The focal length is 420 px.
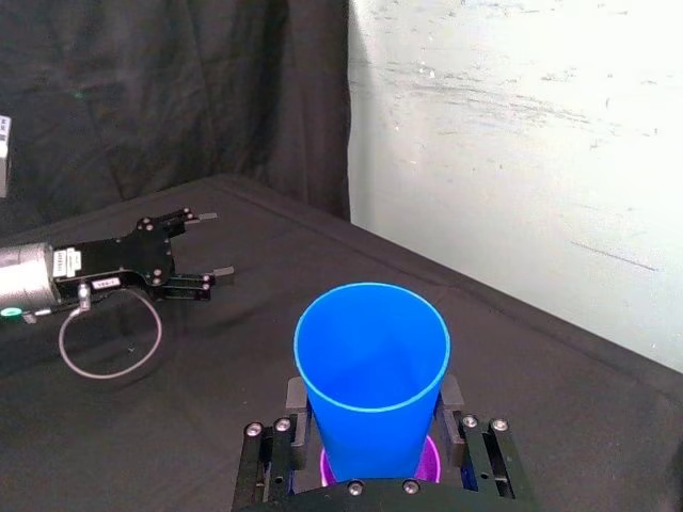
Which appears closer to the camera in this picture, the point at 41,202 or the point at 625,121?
the point at 625,121

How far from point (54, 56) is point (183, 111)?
0.200 meters

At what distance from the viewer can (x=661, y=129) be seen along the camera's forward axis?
53.7 cm

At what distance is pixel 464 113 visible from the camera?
2.434 feet

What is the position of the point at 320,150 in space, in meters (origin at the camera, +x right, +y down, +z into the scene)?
(-0.053, -0.238, 0.895)

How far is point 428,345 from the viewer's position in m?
0.173

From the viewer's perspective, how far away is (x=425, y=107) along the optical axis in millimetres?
800

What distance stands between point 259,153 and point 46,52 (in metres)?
0.392

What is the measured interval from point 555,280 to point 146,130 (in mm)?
768

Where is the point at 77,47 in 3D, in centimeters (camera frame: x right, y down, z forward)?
(-41.2, -33.1, 63.9)

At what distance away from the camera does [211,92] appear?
77.8 cm

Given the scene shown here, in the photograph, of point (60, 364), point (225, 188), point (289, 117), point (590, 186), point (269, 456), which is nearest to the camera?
point (269, 456)

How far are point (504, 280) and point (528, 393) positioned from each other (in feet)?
1.548

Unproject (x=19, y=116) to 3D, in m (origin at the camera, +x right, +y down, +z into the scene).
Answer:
(-0.498, -0.223, 0.636)

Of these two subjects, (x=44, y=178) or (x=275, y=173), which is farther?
(x=275, y=173)

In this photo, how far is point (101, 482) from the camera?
12.48 inches

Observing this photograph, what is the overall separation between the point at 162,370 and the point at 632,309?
0.672m

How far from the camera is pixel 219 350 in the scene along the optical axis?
1.429 feet

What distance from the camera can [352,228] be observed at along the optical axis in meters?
0.653

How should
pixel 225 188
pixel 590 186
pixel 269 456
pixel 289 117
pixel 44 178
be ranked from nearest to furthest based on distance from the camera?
1. pixel 269 456
2. pixel 590 186
3. pixel 44 178
4. pixel 225 188
5. pixel 289 117

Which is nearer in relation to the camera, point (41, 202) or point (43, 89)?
point (43, 89)

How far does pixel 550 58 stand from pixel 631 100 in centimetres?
12.8

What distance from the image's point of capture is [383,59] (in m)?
0.832
